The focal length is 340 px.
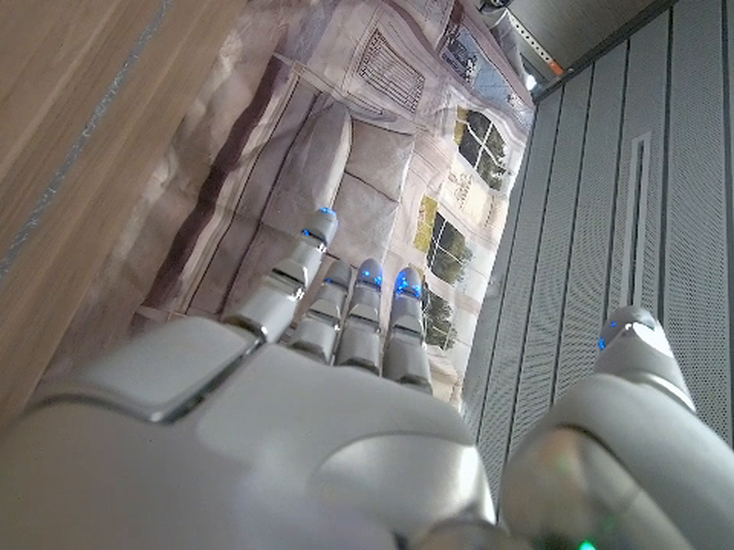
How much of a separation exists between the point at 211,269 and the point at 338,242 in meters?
0.242

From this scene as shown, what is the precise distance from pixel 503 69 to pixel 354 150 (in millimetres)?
723

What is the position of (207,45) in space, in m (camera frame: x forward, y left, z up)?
(0.647, 0.282, 0.379)

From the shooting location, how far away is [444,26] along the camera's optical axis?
1033 millimetres

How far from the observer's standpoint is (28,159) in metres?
0.329

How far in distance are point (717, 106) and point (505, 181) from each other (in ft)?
3.421

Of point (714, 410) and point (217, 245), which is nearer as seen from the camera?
point (217, 245)

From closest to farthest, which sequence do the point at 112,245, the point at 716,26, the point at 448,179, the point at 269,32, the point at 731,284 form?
the point at 112,245 < the point at 269,32 < the point at 448,179 < the point at 731,284 < the point at 716,26

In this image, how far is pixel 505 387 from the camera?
1676 millimetres

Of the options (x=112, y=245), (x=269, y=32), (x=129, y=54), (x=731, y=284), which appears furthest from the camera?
(x=731, y=284)

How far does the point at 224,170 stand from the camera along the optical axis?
68.9 cm

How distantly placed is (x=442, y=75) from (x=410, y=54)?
114 mm

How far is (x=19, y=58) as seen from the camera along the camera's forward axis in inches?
10.86

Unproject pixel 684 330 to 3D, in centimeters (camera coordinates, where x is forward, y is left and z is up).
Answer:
(110.3, -110.1, -17.9)

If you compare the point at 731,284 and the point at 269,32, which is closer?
the point at 269,32

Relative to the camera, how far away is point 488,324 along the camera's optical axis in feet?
6.524

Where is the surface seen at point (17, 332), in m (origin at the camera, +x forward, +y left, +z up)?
(0.431, 0.408, -0.063)

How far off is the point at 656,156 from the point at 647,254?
1.474 feet

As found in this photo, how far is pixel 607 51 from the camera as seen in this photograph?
1.998 meters

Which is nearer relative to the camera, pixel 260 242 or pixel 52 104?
pixel 52 104

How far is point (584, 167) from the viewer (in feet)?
5.934

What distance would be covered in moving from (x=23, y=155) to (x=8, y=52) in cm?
8.6

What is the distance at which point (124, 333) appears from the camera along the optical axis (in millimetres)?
587
